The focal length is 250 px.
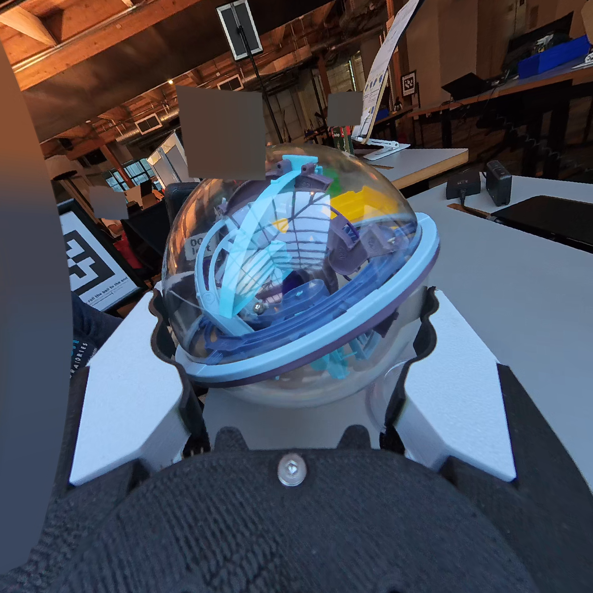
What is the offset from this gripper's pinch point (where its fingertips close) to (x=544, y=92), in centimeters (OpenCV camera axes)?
(147.0, -119.2, 131.9)

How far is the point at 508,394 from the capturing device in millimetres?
69

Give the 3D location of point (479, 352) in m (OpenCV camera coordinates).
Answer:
(0.060, 0.019, 0.082)

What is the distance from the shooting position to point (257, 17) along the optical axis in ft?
12.252

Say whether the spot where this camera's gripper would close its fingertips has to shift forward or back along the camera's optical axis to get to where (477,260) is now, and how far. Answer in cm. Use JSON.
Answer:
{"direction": "forward", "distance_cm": 25.4}

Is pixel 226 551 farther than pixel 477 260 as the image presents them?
No

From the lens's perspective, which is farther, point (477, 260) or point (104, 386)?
point (477, 260)

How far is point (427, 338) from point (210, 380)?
8.6cm

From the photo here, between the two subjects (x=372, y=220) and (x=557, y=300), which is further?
(x=557, y=300)

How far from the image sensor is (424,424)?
0.062m

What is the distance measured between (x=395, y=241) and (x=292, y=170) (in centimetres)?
5.9

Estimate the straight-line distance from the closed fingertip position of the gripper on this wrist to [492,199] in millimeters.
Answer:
619

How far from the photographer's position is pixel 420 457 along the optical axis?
0.211 ft

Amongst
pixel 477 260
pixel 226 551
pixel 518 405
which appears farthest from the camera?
pixel 477 260

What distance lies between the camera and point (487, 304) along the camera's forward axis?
0.331 metres

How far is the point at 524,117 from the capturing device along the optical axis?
173.5cm

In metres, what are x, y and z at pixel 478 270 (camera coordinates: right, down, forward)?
(0.285, -0.040, 0.390)

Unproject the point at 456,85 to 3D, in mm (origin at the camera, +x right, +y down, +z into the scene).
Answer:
(1250, -1654, 1949)

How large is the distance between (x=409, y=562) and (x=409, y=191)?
0.903 metres

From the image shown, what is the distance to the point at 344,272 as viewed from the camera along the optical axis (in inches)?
4.05

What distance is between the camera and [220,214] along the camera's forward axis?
11.8 cm

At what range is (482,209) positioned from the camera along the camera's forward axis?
530 mm

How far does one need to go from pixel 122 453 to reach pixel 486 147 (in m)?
4.258

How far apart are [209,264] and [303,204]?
0.164 ft

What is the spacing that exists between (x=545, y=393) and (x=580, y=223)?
33.5 cm

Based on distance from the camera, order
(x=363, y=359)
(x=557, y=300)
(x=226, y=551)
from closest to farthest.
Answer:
1. (x=226, y=551)
2. (x=363, y=359)
3. (x=557, y=300)

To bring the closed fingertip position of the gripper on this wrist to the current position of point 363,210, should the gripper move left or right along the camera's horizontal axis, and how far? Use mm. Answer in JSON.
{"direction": "right", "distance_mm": 32}
